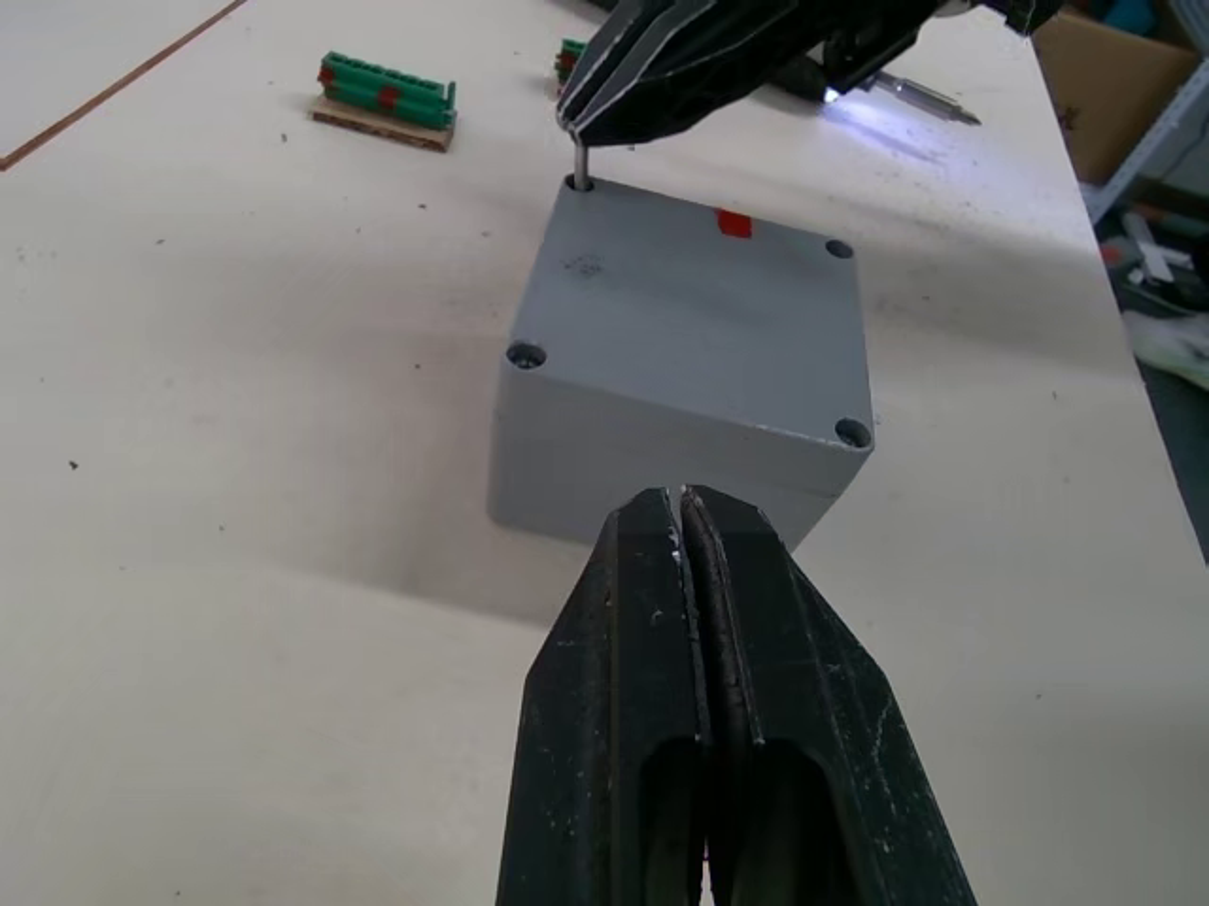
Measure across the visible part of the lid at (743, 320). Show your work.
Actual size ~ 7.5 cm
Opposite edges: (536, 269), (864, 351)
Size in pixels = sqrt((864 - 536)**2 + (351 - 269)**2) = 338 px
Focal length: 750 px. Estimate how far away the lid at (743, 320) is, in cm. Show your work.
Distance = focal length * actual size / size in pixels = 750 * 7.5 / 338 = 16.6 cm
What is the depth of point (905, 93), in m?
0.385
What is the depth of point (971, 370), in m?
0.263
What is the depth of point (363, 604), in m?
0.169
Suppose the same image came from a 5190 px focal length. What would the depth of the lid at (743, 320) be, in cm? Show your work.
Distance = focal length * actual size / size in pixels = 5190 * 7.5 / 338 = 115.2 cm
